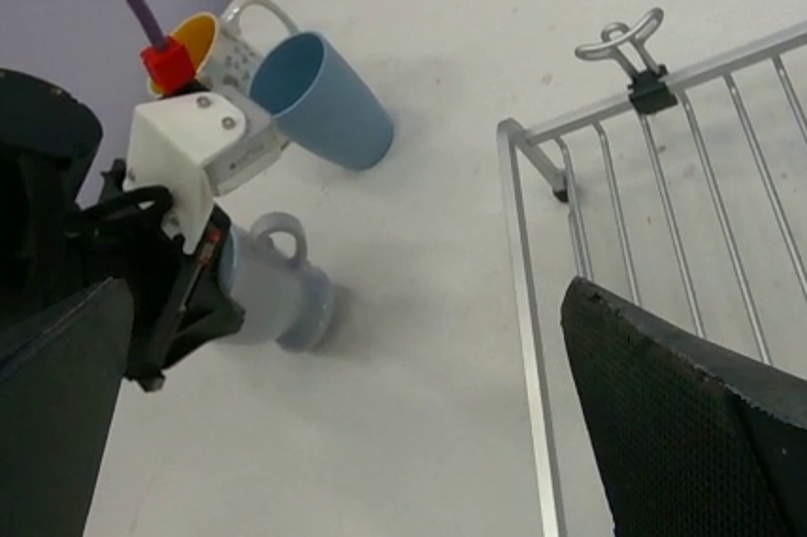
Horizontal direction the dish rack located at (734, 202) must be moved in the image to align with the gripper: left.
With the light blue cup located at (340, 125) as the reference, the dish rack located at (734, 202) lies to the right in the picture.
